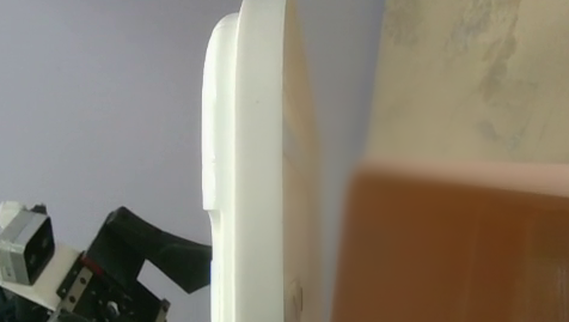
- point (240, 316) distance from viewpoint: 3.9 in
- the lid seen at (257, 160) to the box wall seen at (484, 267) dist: 13.3 in
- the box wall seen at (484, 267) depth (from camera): 15.5 in
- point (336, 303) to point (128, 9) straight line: 19.6 in
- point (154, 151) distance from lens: 27.6 in
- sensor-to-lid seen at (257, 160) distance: 4.1 in
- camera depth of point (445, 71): 22.1 in
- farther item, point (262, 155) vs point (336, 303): Point (336, 303)
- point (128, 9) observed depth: 27.1 in
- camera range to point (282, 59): 4.3 in
